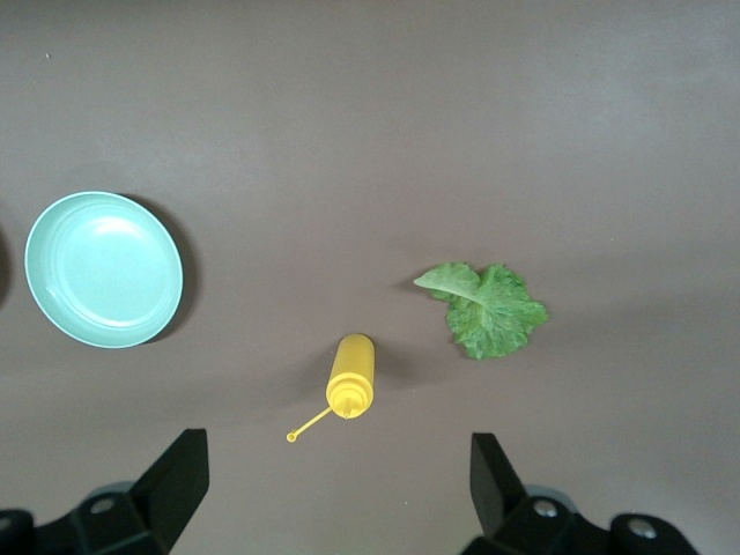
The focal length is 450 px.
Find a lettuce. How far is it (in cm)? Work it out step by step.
Position in the image: (493, 310)
Edges: (457, 263), (517, 350)
Apparent size = sqrt((517 - 457)^2 + (350 - 263)^2) = 106 px
True size: about 13.7 cm
Depth = focal length * true size / apparent size = 450 * 13.7 / 106 = 58.2 cm
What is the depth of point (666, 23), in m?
0.499
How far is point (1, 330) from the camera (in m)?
0.599
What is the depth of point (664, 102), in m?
0.515
